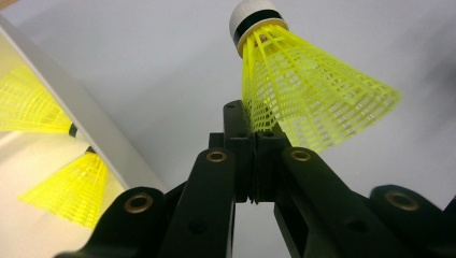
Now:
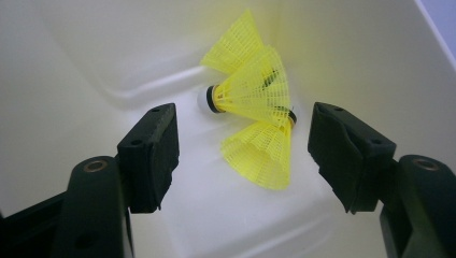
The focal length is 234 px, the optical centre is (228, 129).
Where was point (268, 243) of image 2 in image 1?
out of view
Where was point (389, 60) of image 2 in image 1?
[72, 103]
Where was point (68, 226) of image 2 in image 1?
on the gripper
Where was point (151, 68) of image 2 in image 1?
out of view
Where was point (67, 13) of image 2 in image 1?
out of view
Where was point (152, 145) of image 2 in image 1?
on the gripper
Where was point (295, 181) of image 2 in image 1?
hidden
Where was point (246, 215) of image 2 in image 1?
out of view
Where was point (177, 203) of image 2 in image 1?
out of view
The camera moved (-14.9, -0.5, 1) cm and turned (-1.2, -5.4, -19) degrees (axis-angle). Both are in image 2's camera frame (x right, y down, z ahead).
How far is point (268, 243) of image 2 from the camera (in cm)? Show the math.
Same point in image 1: out of view, so can't triangulate
Depth by eye: about 21.7 cm
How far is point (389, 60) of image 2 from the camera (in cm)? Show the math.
Same point in image 1: (72, 103)
Lens distortion: small
Without the rotation = (72, 103) rotated by (1.2, 5.4, 19) degrees = (118, 56)
Shift in x = 118 - 389 = -271 px
Pixels from centre = 118 - 228 = -110 px
Depth = (focal length * move right - pixels from centre * move ahead) / shift = (234 * (-14.9) - (-110) * 1) / (-271) = (-3486.6 - (-110)) / (-271) = -3376.6 / (-271) = 12.5 cm
